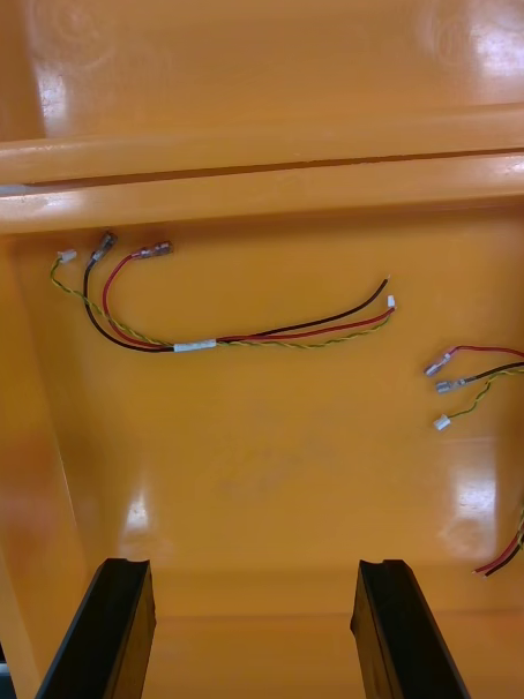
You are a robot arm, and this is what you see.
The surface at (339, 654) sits 289 mm from the camera.
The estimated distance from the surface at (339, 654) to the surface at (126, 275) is 271 mm.
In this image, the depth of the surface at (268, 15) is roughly 209 mm.
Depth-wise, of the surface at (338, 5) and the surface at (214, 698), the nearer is the surface at (338, 5).
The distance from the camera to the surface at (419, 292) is 247 mm.
